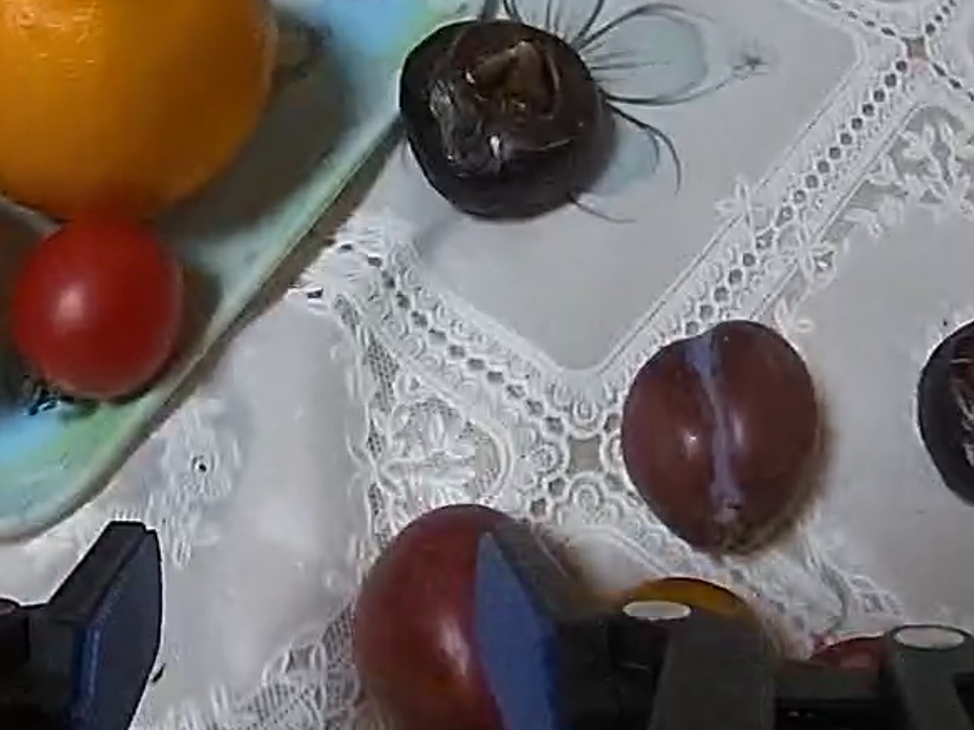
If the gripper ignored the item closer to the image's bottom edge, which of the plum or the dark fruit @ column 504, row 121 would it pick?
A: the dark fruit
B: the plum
A
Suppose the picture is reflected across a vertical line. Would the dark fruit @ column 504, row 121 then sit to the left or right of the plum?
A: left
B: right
B
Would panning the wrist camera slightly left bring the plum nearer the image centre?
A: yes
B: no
B
